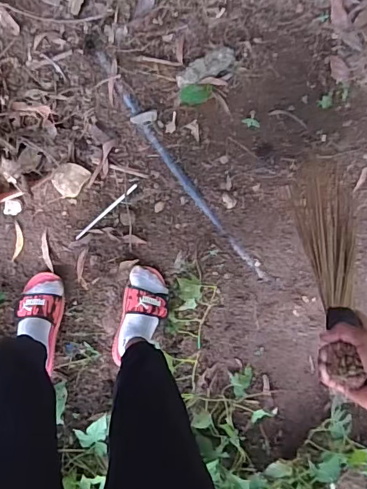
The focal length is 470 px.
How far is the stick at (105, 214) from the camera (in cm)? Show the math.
Edge pixels: (75, 239), (137, 184)
Actual span ≈ 20.6 cm
Span in pixels = √((137 - 75)² + (239 - 184)²) = 83 px
Distance = focal length · actual span / span in pixels = 470 · 20.6 / 83 = 116.7 cm
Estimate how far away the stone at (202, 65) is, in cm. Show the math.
Edge pixels: (176, 77), (235, 56)
Actual span ≈ 14.5 cm
Span in pixels = √((235 - 176)² + (77 - 56)²) = 63 px
Distance = focal length · actual span / span in pixels = 470 · 14.5 / 63 = 108.2 cm
